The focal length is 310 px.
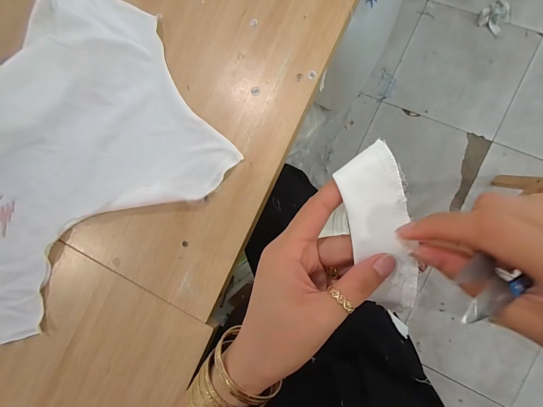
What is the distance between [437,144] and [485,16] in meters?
0.471

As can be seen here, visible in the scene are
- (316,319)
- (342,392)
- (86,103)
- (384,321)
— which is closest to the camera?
(316,319)

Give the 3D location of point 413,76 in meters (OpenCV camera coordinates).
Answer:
(0.515, -0.460, 1.122)

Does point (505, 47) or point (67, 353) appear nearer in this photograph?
point (67, 353)

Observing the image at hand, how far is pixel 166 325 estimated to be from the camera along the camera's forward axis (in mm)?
415

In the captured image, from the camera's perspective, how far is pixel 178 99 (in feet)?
1.380

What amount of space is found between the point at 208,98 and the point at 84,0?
0.225 m

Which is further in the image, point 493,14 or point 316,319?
point 493,14

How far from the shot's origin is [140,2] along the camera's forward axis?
1.443 feet

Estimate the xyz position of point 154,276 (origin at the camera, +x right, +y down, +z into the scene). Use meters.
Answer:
(-0.159, 0.099, 0.420)

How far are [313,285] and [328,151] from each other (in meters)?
1.023

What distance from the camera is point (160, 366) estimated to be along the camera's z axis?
16.34 inches

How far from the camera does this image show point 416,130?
3.628 ft

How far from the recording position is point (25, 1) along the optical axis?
47.2 centimetres

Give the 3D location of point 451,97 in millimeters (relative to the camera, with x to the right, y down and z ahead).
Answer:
(633, -375, 1090)

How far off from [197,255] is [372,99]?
3.217ft

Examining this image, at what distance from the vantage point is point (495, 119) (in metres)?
1.062

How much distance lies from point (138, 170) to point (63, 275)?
0.193 meters

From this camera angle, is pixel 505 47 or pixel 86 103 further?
pixel 505 47

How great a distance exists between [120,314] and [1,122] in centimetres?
32.5

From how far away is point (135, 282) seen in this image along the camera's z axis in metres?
0.425

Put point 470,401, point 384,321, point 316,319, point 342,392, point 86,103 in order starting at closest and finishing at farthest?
point 316,319
point 342,392
point 384,321
point 86,103
point 470,401

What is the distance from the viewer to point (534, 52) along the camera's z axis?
1.051m
